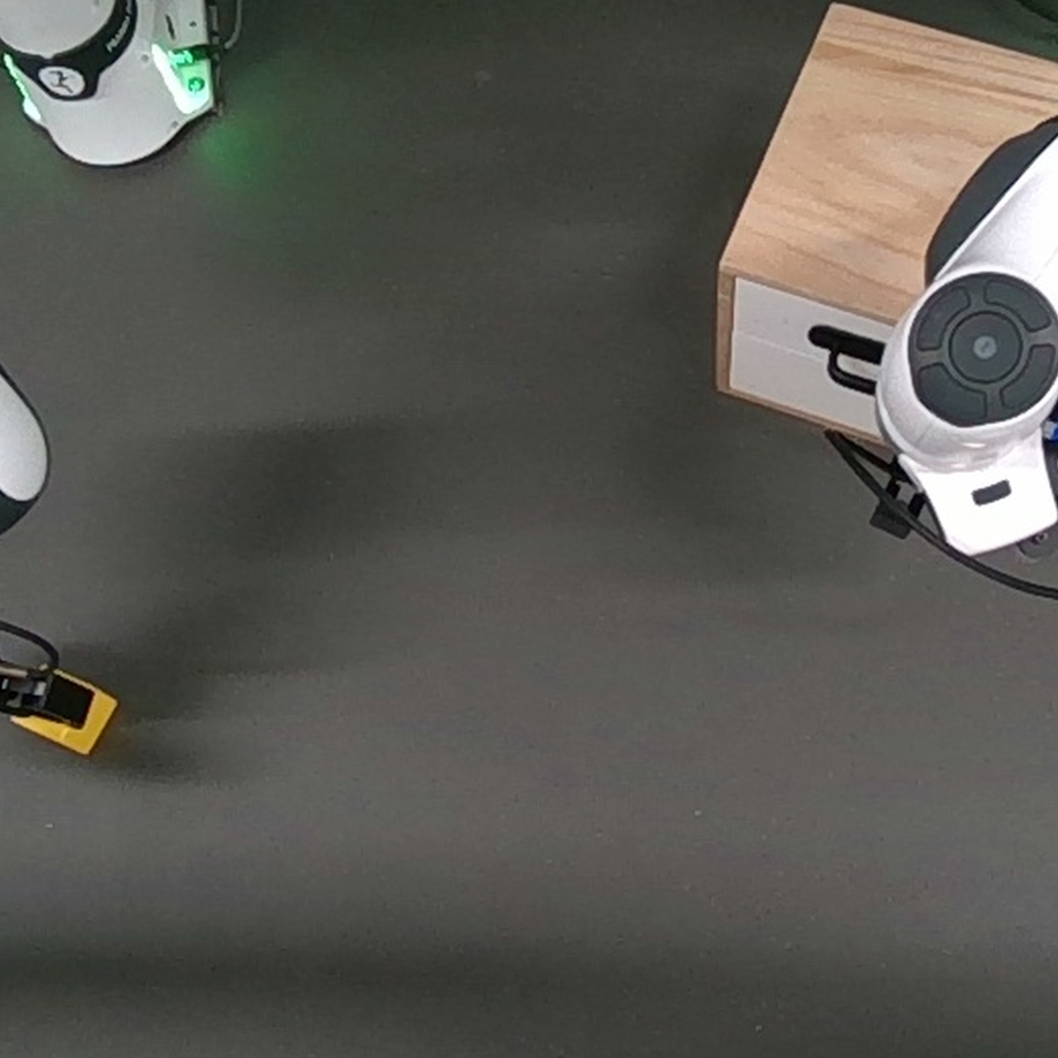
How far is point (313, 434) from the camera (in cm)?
116.0
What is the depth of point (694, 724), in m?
1.06
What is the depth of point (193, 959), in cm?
100.6
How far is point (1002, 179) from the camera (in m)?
0.63
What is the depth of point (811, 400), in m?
1.10
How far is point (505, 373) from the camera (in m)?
1.18
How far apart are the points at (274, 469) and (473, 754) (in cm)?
31.1
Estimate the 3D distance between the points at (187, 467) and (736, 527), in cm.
48.0
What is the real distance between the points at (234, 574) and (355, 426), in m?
0.17
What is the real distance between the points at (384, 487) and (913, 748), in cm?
49.4
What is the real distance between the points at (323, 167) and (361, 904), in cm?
68.4
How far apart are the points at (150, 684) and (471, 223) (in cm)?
49.8
